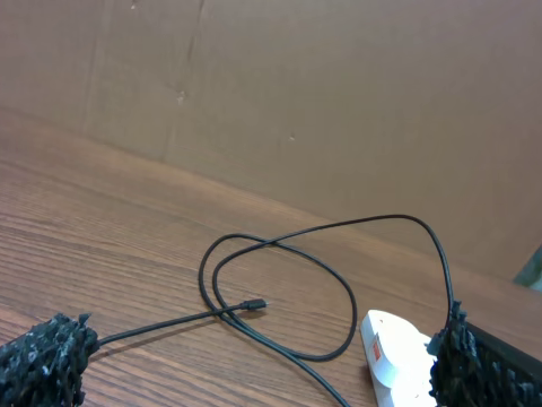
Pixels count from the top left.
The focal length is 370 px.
Operator: how far the white adapter from gripper fingers
Measure in mm. No need to be exact.
Robot: 262 mm
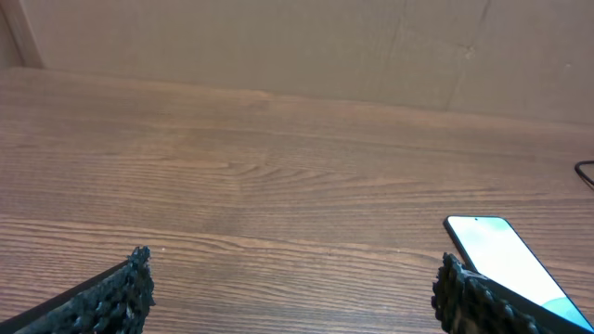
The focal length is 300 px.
Operator: how far the phone from gripper fingers
Measure in mm. No need to be exact.
Robot: 303 mm
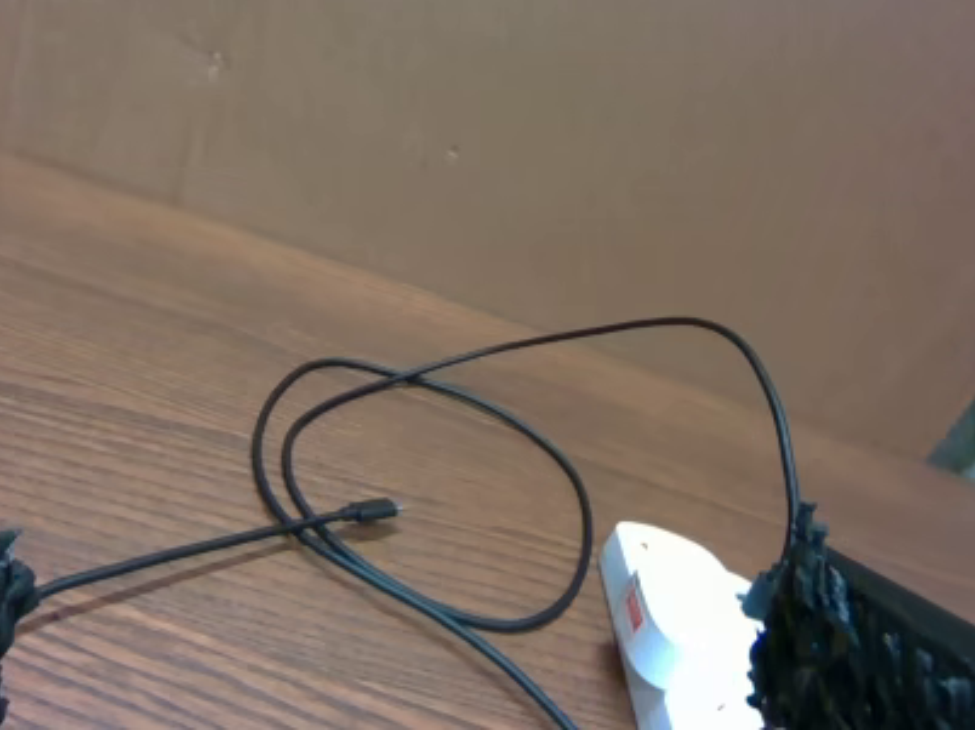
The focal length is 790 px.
Operator: how far the white adapter from gripper fingers
Measure in mm. No need to be exact.
Robot: 262 mm
